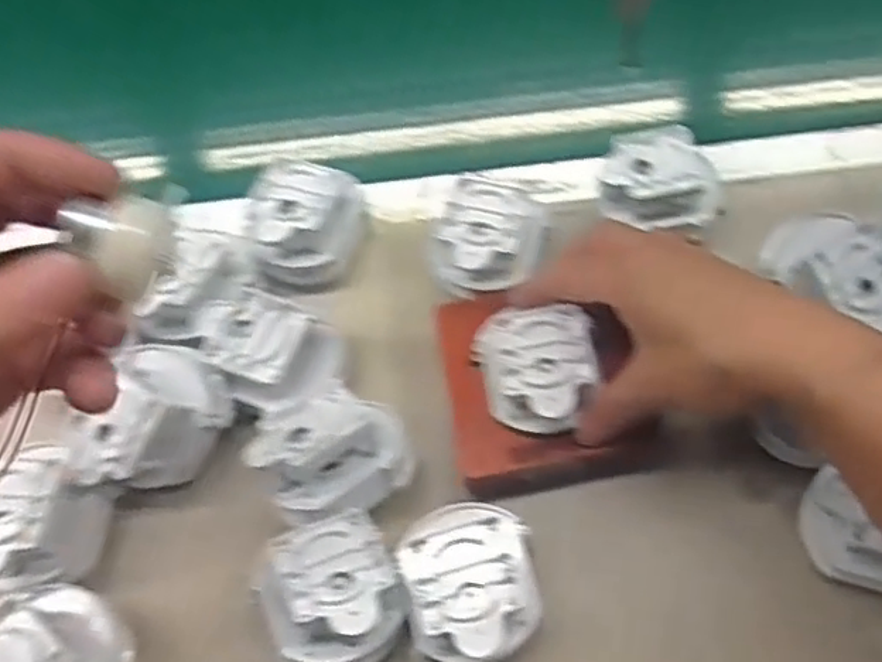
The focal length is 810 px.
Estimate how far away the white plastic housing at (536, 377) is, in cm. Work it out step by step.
Opposite edges: (546, 305), (546, 435)
Physical span ≈ 6.4 cm
Span in the image = 435 - 305 = 130 px
Depth = focal length * physical span / span in the image = 810 * 6.4 / 130 = 39.9 cm
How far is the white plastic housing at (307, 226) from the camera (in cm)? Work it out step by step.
Opposite edges: (307, 161), (307, 291)
Physical span ≈ 7.4 cm
Span in the image = 291 - 161 = 130 px
Depth = focal length * physical span / span in the image = 810 * 7.4 / 130 = 46.1 cm
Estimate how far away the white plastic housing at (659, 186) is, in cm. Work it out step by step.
Opposite edges: (597, 184), (721, 184)
Physical span ≈ 7.1 cm
Span in the image = 721 - 597 = 124 px
Depth = focal length * physical span / span in the image = 810 * 7.1 / 124 = 46.4 cm
